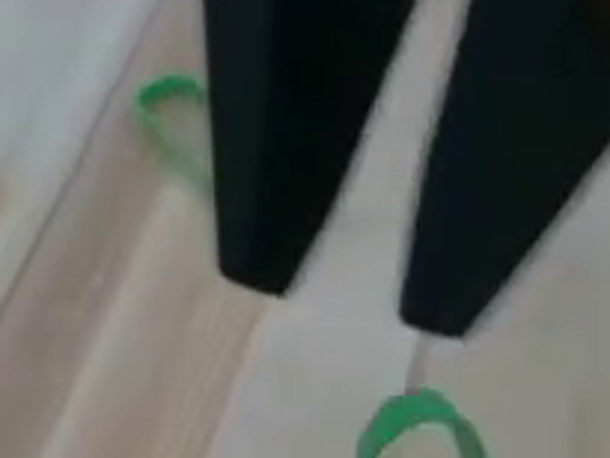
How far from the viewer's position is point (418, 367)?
0.805 ft

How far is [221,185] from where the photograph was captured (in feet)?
0.37

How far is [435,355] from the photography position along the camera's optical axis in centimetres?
24.6

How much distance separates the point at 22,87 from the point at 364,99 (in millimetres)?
235

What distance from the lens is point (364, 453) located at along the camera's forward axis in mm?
233

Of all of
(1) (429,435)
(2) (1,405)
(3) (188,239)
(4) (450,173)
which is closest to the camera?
(4) (450,173)

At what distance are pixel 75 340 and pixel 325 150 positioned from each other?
0.17m

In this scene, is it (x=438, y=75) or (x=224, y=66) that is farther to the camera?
(x=438, y=75)

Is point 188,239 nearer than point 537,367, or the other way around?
point 537,367

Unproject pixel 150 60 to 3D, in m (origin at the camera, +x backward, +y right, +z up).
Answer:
(-0.331, -0.052, 0.055)

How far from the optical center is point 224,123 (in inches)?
4.47

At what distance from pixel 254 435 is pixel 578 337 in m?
0.09

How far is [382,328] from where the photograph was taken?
0.833 ft

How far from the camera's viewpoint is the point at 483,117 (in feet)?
0.31

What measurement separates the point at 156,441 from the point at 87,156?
106mm

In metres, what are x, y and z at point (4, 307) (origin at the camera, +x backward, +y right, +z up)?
(-0.281, -0.088, -0.023)

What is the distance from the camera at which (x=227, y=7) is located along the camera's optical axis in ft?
0.38

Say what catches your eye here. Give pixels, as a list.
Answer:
- green rubber band (424, 432)
